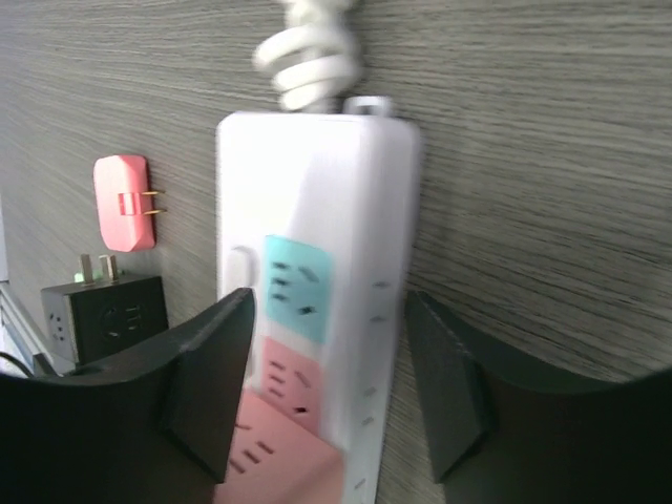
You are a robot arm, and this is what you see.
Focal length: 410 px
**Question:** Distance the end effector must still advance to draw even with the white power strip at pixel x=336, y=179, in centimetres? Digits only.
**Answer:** 1.9

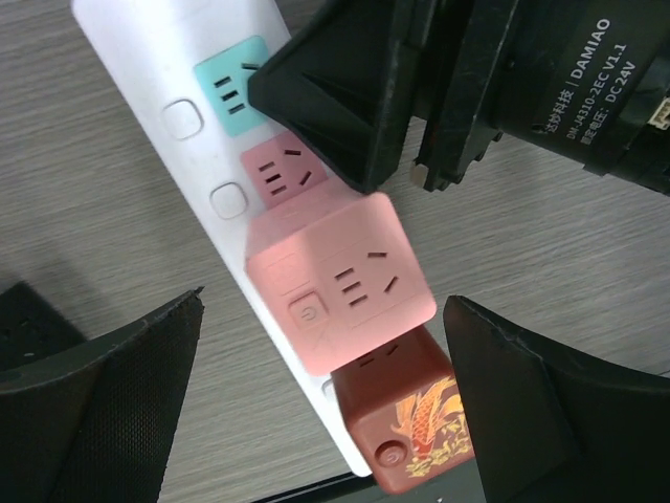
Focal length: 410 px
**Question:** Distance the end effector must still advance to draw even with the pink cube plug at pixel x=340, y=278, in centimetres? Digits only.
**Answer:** 1.1

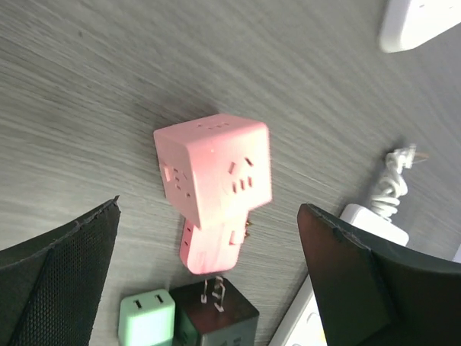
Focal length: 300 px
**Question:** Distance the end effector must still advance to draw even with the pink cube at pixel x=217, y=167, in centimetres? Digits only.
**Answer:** 3.8

